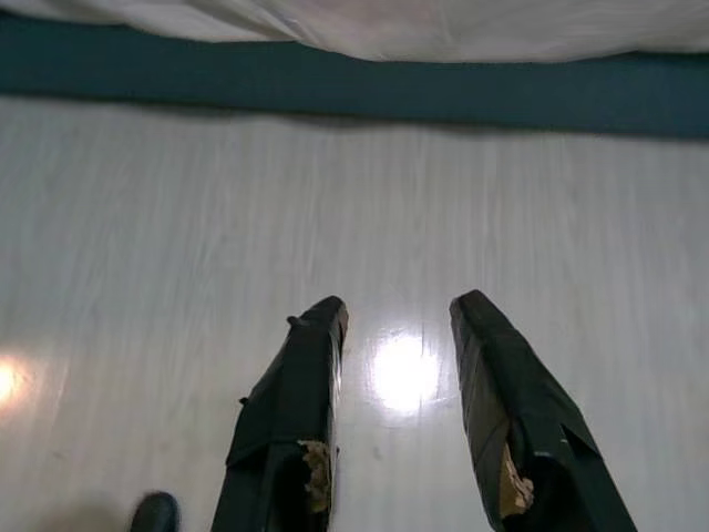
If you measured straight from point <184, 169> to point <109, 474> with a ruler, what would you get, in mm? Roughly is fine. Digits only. 520
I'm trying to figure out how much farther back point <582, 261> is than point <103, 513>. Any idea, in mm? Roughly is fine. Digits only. 115
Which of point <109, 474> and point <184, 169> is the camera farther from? point <184, 169>
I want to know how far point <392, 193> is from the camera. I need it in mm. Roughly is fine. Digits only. 815
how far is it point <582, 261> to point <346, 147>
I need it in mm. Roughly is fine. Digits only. 469
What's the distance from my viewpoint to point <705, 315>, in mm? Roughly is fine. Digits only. 773
